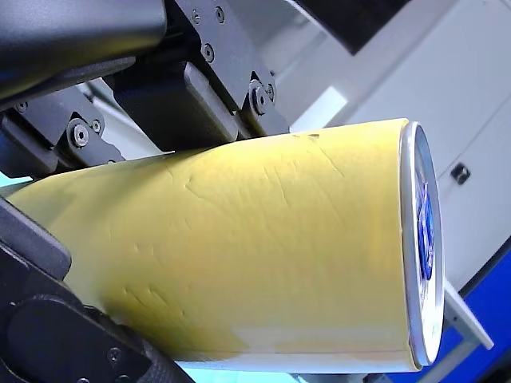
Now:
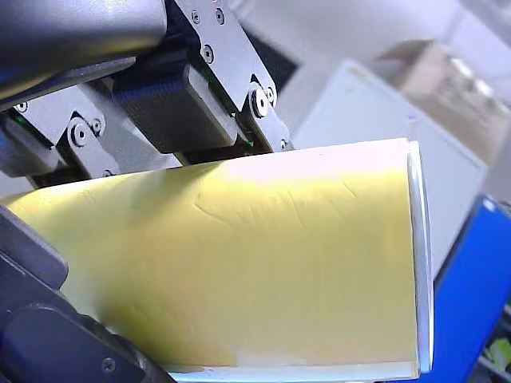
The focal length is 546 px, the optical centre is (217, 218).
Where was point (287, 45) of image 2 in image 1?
out of view
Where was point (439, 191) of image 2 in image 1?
out of view
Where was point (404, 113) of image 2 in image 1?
out of view
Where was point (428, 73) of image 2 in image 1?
out of view
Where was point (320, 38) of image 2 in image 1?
out of view
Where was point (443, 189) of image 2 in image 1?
out of view
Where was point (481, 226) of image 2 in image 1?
out of view
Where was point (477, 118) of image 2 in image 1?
out of view
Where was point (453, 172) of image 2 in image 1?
out of view
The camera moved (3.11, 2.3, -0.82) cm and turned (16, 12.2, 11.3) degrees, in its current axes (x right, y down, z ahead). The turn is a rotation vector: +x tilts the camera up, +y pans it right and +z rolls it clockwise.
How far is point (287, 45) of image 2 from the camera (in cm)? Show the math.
Match in image 1: out of view, so can't triangulate
Estimated depth ≈ 261.1 cm
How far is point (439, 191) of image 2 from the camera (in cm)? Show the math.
Match in image 1: out of view, so can't triangulate
Estimated depth ≈ 264.6 cm
